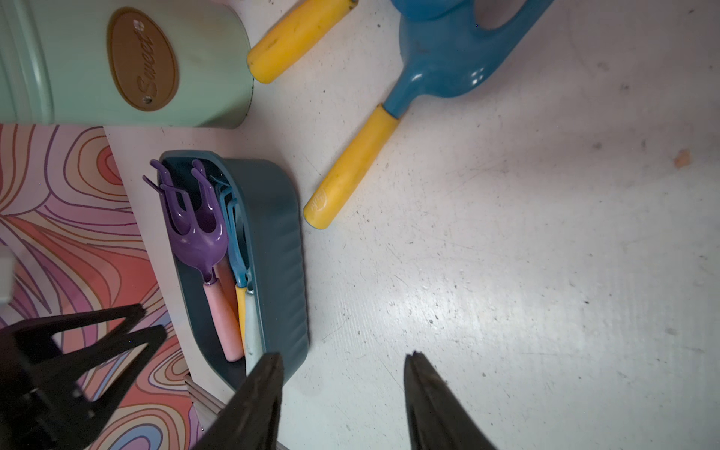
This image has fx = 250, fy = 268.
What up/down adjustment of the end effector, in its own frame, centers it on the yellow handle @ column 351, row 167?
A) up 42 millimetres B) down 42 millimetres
A

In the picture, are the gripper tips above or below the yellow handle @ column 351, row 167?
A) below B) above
A

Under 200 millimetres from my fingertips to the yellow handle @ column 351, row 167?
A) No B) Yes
B

